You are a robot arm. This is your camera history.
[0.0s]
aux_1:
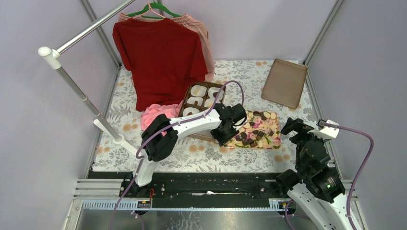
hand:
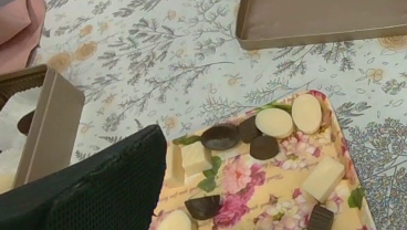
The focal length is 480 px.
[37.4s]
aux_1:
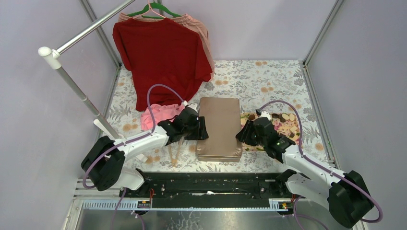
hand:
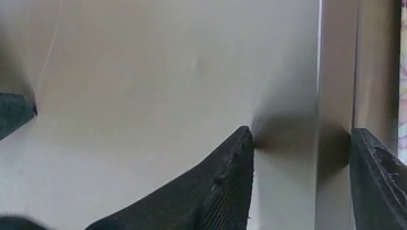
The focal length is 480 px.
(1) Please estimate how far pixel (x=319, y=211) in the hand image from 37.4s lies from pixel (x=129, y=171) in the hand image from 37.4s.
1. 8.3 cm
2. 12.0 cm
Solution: 1.
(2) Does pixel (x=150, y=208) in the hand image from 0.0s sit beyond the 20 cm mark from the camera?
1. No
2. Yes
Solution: 1.
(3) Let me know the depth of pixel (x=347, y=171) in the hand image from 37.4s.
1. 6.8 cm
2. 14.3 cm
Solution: 2.
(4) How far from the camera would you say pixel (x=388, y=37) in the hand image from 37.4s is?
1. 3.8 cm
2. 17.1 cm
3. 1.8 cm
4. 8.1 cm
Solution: 2.
